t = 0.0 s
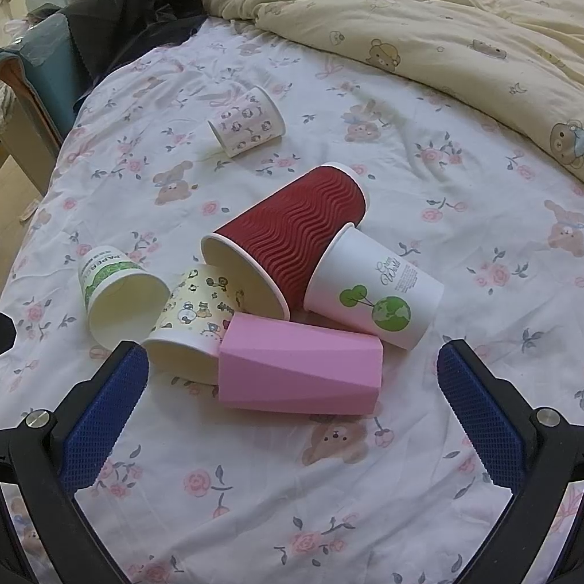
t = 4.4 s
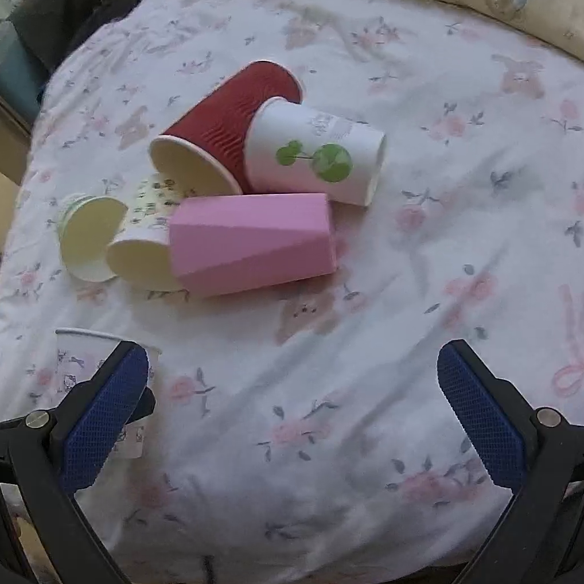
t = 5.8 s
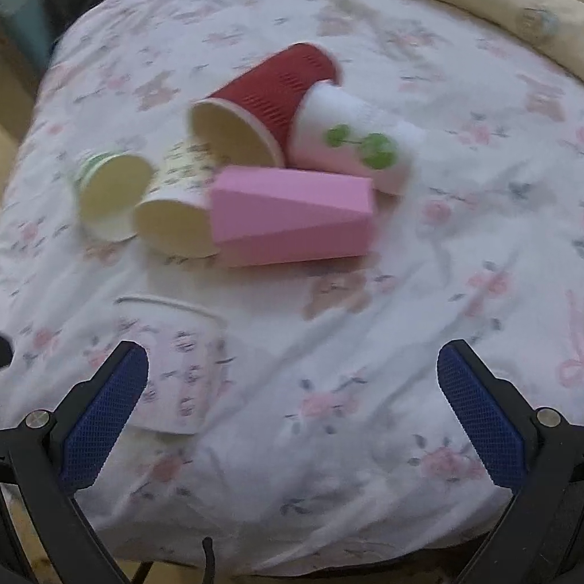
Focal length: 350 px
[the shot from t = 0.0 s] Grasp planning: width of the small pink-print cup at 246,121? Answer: 0.076 m.
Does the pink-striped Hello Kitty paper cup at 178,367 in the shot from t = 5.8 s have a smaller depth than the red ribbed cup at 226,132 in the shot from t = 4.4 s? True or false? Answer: True.
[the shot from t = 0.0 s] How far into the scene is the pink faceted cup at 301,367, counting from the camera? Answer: 0.194 m.
